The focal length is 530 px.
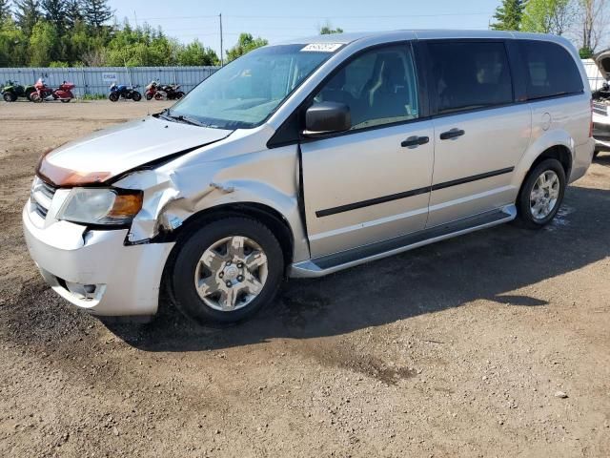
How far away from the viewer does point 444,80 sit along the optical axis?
4.18 meters

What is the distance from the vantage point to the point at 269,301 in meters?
3.57

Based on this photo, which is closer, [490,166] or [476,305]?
[476,305]

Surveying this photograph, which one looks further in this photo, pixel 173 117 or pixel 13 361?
pixel 173 117

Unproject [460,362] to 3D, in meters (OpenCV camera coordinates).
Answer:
(0.92, 0.79, 3.11)

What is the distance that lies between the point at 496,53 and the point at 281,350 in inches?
128

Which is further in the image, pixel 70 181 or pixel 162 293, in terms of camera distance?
pixel 162 293

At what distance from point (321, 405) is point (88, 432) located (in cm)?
115

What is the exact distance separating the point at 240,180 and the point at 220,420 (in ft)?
4.64

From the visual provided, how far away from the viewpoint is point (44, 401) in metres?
2.74

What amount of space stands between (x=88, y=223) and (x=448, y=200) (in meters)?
2.79

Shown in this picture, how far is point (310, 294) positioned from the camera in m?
3.96

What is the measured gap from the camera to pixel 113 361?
3.11m

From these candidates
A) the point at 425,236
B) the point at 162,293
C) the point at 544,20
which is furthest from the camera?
the point at 544,20

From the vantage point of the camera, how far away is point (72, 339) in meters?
3.33

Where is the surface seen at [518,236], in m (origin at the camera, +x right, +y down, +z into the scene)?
(2.11, 0.07, 5.19)

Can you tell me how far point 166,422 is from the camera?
260 cm

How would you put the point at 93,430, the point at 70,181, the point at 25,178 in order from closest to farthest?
the point at 93,430
the point at 70,181
the point at 25,178

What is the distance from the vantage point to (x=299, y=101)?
11.4ft

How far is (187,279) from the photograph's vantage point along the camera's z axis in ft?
10.5

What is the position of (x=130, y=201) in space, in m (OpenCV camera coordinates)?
(-1.00, -0.15, 2.99)

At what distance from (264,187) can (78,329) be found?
1.54 m

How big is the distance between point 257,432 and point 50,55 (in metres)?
68.5
